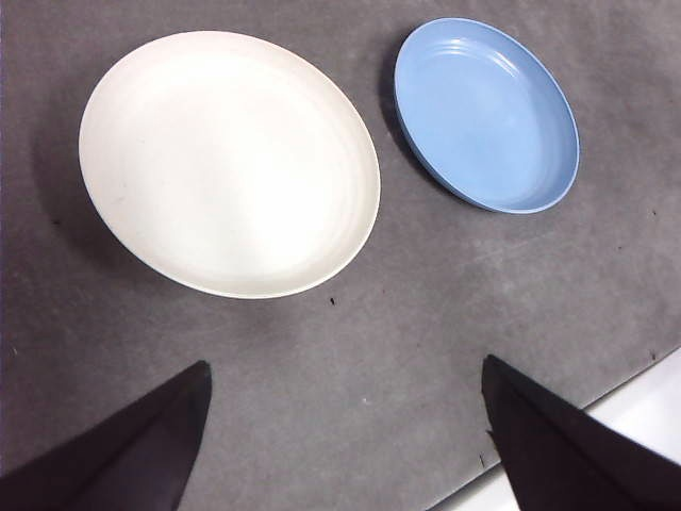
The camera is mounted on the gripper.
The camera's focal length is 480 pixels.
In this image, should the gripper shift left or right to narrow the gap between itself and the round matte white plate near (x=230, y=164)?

Left.

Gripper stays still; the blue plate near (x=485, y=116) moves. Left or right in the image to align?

Left.

